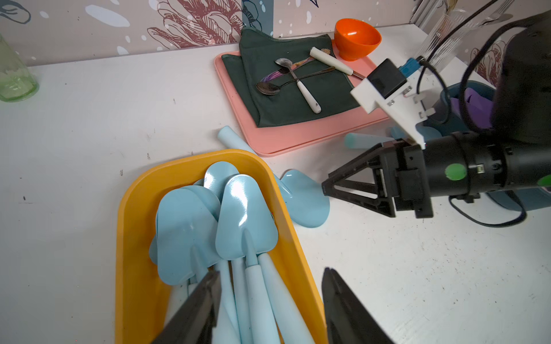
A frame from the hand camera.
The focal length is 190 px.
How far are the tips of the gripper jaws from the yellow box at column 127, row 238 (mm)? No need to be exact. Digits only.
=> 167
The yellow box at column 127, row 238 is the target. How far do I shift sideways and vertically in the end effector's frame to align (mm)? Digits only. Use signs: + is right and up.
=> [-139, -53]
